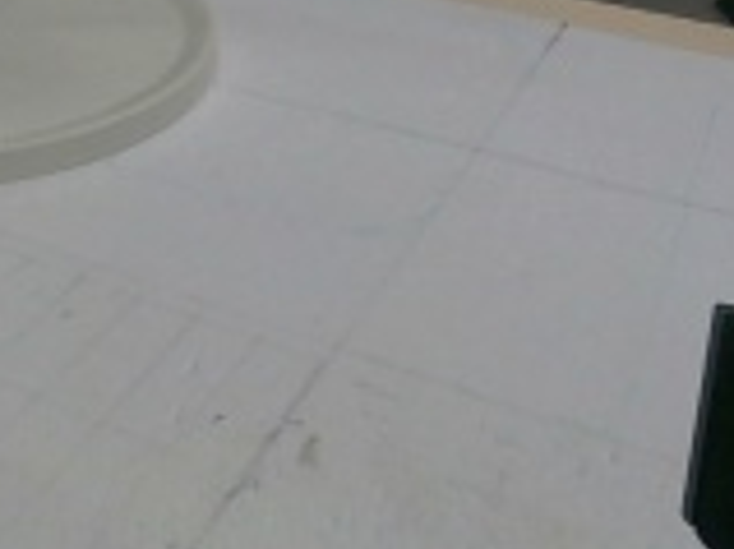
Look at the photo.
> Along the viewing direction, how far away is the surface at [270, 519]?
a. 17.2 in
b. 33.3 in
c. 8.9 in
c
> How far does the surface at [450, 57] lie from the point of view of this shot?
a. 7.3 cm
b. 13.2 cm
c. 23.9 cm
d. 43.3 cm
d
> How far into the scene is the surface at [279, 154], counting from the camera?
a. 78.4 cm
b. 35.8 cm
b
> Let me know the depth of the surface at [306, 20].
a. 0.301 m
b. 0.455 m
b
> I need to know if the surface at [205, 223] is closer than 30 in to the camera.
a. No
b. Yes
b
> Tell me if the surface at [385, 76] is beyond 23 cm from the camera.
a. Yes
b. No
a
